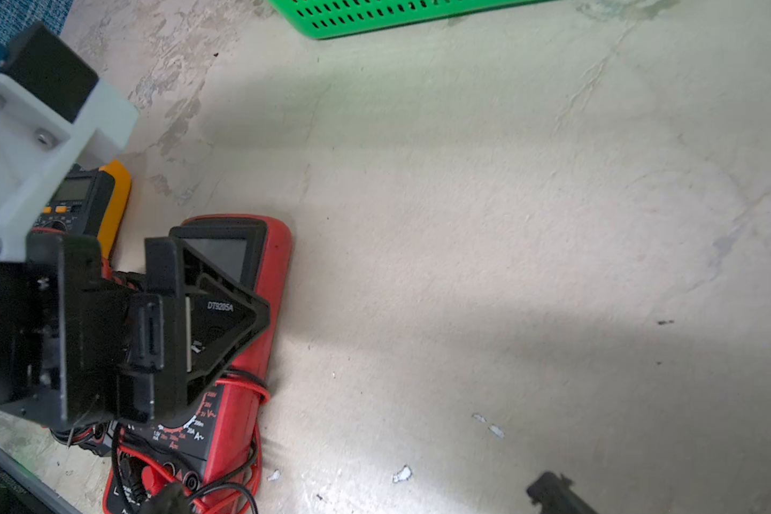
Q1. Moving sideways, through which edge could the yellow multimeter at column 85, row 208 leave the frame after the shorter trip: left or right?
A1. Left.

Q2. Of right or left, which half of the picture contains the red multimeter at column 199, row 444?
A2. Left.

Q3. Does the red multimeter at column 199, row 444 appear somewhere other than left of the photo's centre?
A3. No.

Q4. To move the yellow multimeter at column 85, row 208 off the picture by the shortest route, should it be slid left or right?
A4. Left.

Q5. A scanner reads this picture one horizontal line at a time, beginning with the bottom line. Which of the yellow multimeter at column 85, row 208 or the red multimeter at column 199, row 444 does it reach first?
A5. The red multimeter.

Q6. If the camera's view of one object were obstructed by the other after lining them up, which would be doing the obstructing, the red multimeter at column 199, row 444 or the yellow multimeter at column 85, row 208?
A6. The red multimeter.

